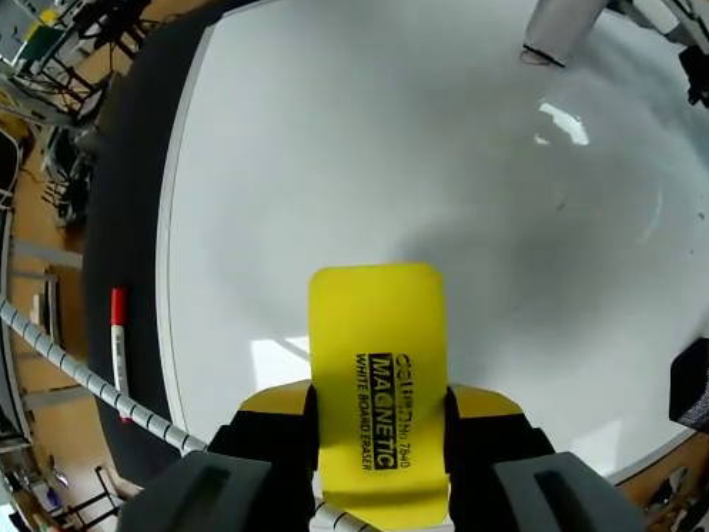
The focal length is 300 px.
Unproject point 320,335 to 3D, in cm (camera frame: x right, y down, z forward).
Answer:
(-1.2, 2.3, 9.9)

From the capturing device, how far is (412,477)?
8.7 centimetres

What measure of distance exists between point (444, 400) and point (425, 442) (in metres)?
0.02

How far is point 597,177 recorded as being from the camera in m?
0.18

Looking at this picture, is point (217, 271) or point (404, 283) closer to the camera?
point (404, 283)

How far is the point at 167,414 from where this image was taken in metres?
0.22

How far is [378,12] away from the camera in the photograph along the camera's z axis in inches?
9.09

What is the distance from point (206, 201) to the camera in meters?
0.23

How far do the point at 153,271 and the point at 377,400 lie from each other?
0.25 m

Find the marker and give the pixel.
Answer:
(117, 334)

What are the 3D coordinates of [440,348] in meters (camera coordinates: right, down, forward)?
(0.028, 0.028, 0.095)

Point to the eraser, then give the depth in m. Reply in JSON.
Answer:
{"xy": [377, 364], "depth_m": 0.094}

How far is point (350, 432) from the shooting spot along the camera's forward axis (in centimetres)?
9.2

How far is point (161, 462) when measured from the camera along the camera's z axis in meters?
0.22

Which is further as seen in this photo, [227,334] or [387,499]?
[227,334]

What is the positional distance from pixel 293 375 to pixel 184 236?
0.15m

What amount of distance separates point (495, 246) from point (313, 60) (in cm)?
23.0

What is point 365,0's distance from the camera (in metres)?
0.24

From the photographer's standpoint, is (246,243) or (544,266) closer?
(544,266)
